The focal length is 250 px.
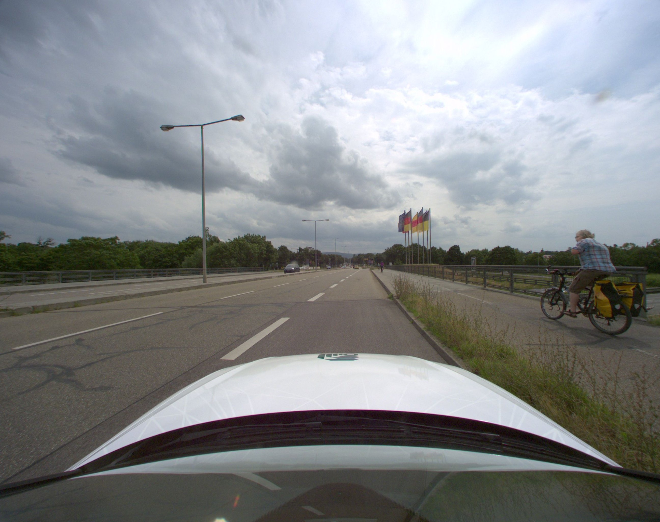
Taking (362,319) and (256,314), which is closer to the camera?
(362,319)

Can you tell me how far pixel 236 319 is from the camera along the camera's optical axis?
6759 millimetres

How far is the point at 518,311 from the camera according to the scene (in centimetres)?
639

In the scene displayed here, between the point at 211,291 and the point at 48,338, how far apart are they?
27.3ft

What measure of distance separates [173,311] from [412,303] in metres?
7.32

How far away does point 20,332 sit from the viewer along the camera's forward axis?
528cm

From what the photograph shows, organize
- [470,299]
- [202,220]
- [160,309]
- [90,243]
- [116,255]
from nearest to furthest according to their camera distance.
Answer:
[160,309] → [470,299] → [202,220] → [90,243] → [116,255]

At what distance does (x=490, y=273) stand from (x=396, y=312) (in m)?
6.52

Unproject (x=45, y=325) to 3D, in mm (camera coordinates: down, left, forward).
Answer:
(1546, 6851, 5860)

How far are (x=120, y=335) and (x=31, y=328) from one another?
2.41 meters

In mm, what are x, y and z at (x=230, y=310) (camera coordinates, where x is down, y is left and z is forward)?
(1608, 3335, 7892)

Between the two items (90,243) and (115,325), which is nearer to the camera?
(115,325)

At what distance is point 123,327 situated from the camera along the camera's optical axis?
18.7 ft

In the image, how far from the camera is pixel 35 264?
6904cm

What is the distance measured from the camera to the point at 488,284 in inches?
451

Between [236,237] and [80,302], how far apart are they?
166ft

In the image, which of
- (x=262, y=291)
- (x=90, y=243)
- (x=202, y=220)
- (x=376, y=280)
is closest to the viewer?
(x=262, y=291)

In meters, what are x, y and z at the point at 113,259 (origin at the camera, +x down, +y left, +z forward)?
(0.06, 57.38, 64.18)

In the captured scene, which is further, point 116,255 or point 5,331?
point 116,255

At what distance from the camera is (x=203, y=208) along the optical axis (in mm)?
15715

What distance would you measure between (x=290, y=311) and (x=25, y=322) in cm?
655

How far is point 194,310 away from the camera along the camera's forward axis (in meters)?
7.87

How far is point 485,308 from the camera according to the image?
7.13 meters
